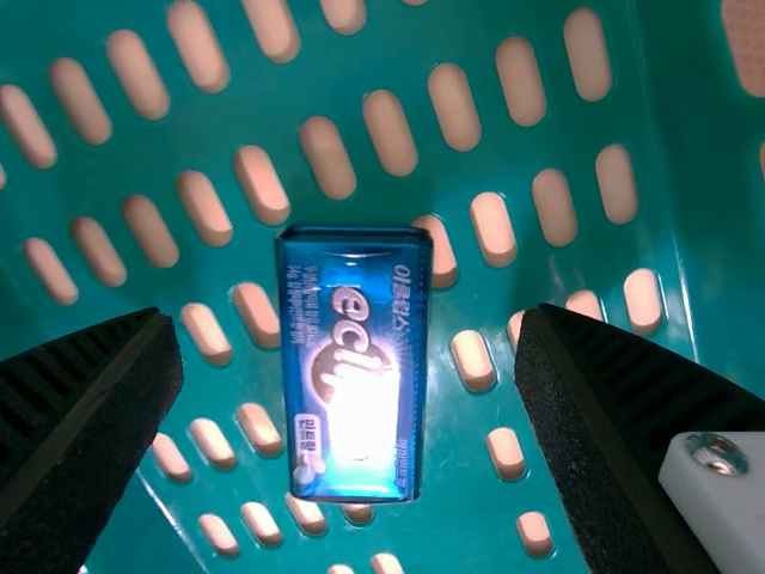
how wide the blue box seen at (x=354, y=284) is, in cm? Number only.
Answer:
3.8
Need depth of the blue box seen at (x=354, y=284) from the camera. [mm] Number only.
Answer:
116
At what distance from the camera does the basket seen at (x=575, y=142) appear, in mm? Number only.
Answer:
125
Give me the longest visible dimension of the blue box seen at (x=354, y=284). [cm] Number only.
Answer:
8.0
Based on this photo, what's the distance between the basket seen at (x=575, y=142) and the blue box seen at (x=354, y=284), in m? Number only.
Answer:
0.071
